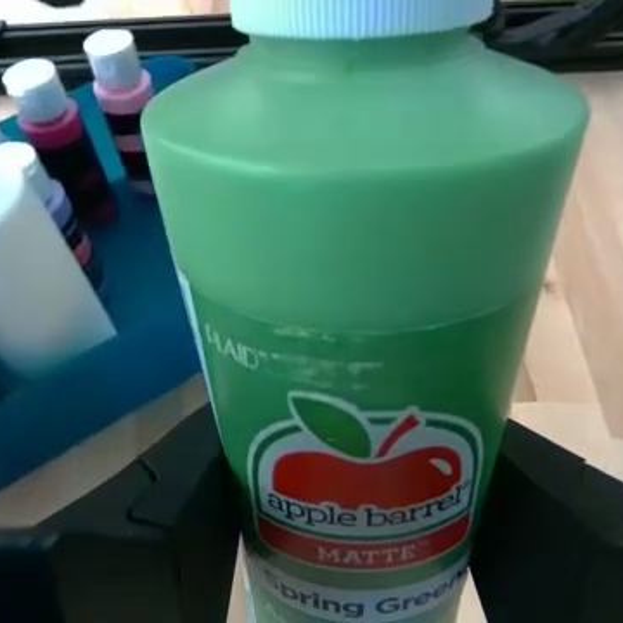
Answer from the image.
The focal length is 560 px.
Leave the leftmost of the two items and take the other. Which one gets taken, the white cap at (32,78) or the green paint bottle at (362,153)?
the green paint bottle
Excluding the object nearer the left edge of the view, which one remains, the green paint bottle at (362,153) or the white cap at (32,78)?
the green paint bottle
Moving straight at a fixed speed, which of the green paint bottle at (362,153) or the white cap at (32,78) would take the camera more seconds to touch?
the white cap
